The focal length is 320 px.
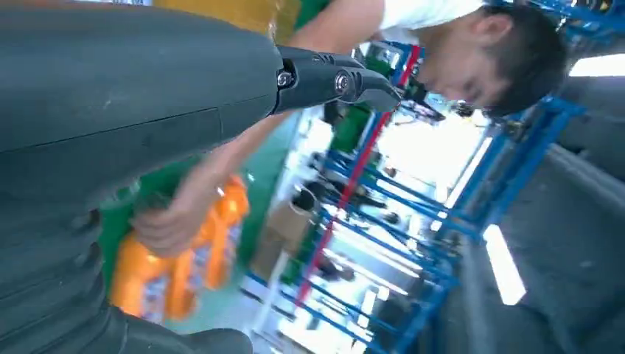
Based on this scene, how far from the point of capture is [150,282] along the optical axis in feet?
1.480

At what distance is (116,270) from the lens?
0.436 m
